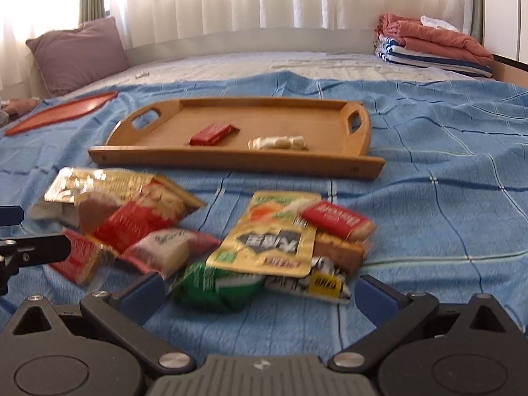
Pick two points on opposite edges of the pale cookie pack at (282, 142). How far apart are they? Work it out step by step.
Actual size ≈ 6.8 cm
Edge pixels: (248, 142), (304, 142)
Size in the image = 304 - 248 = 56 px
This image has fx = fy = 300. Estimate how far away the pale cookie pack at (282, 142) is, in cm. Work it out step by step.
Distance from the camera = focal length * actual size / size in the image = 300 * 6.8 / 56 = 36.4 cm
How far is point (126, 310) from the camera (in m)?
0.091
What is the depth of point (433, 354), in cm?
5.3
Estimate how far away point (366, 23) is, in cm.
139.2
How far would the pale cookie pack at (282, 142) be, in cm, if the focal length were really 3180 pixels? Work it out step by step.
Distance from the camera = focal length * actual size / size in the image = 3180 * 6.8 / 56 = 386.1 cm
